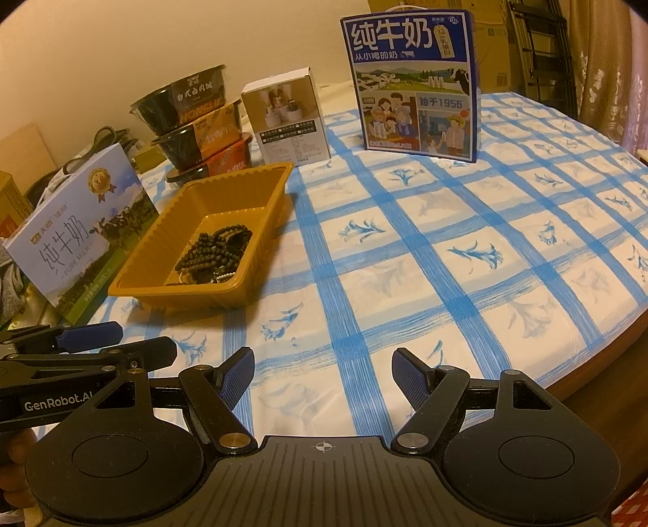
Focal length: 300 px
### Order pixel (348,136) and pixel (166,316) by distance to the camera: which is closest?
pixel (166,316)

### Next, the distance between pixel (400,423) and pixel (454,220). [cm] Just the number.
26.6

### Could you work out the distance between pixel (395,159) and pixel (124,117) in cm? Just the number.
125.2

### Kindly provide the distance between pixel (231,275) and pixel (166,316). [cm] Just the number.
11.9

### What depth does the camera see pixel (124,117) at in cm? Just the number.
100.8

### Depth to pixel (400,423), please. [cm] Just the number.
21.2

